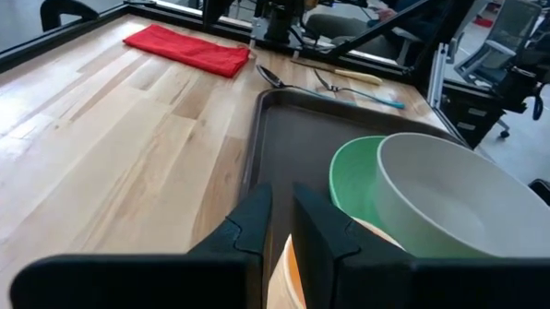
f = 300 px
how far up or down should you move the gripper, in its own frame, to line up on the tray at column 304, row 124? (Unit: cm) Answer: Down: 7.6 cm.
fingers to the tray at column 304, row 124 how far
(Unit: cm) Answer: 38.3 cm.
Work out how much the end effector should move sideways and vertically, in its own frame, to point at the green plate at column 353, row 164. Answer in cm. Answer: Right: 11.1 cm, down: 9.5 cm.
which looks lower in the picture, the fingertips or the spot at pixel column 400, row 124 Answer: The fingertips.
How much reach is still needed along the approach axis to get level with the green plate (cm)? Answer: 24.9 cm.
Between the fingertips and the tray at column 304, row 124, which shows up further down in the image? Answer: The fingertips.
